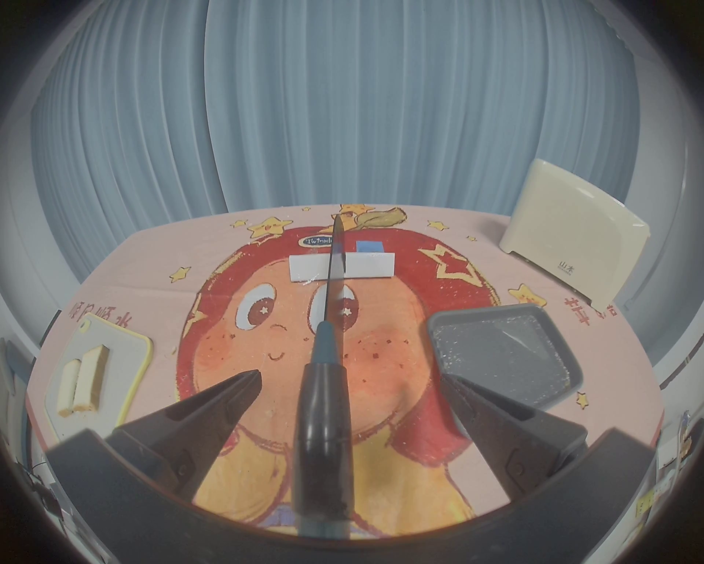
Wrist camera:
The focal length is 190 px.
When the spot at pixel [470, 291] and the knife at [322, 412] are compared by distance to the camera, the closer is the knife at [322, 412].
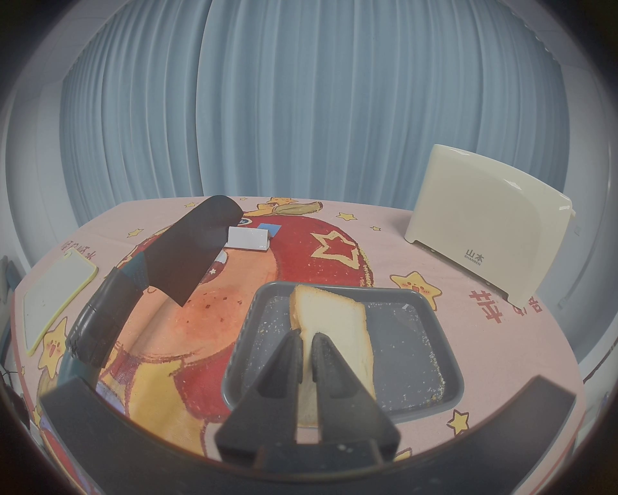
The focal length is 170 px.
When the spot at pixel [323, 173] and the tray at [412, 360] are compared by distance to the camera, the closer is the tray at [412, 360].
